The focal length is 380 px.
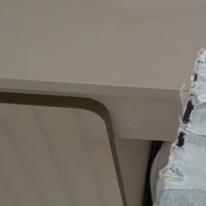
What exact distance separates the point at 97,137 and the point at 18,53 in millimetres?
120

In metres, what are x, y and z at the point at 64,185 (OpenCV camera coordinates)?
(-0.045, 0.107, 0.524)

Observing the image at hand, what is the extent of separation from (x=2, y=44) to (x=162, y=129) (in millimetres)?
191

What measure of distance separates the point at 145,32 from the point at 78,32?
0.074 metres

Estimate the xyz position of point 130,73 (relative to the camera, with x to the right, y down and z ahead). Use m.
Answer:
(0.028, -0.030, 0.380)

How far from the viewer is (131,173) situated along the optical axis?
53.7 cm

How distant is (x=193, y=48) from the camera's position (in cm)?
39.1

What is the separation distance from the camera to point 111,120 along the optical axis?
410 millimetres

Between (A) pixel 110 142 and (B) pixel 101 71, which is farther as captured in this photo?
(A) pixel 110 142

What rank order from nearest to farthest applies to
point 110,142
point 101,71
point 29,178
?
point 101,71 < point 110,142 < point 29,178

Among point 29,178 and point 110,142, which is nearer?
point 110,142

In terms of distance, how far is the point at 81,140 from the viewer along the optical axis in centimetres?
43.5

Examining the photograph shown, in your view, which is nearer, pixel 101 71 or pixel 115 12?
pixel 101 71

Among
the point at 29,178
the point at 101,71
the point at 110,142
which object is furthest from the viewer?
the point at 29,178

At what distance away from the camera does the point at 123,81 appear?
0.373 m

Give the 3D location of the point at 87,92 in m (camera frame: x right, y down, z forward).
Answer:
(-0.014, -0.011, 0.384)

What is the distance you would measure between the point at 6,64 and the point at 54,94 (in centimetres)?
5.7

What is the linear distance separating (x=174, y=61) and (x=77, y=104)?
10.7 centimetres

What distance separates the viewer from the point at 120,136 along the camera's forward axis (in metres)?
0.425

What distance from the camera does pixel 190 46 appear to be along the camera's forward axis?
0.393 meters

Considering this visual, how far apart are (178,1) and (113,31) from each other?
9.3cm

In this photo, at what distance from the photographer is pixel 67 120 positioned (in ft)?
1.359

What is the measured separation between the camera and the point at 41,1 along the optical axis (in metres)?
0.478
